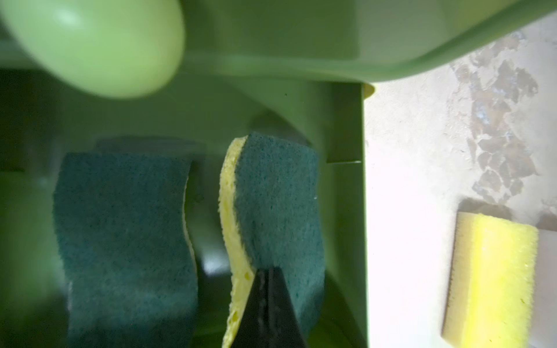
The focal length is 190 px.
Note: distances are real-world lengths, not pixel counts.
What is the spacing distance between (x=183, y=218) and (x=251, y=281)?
6.1 cm

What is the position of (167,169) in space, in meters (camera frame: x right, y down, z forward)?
(-0.061, 0.000, 0.118)

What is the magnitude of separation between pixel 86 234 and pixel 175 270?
0.164ft

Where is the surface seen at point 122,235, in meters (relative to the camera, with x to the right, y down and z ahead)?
(-0.082, 0.035, 0.108)

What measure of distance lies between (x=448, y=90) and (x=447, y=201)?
10.0 cm

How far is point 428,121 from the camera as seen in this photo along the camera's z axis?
0.597 ft

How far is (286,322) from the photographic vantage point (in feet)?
0.215

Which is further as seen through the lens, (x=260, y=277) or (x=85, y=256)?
(x=85, y=256)

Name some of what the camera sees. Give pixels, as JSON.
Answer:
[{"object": "drawer", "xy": [347, 225]}, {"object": "sponge", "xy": [277, 205]}, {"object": "blurred knob", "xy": [90, 45]}]

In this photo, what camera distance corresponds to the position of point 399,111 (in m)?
0.176

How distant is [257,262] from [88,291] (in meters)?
0.095

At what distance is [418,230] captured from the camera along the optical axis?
178 mm

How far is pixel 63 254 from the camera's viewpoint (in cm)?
10.2

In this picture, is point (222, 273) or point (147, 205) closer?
point (147, 205)

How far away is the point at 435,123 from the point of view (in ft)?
0.603

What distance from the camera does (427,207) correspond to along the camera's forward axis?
0.591 ft

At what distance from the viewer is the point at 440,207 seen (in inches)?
7.22

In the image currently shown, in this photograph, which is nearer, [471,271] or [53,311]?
[53,311]
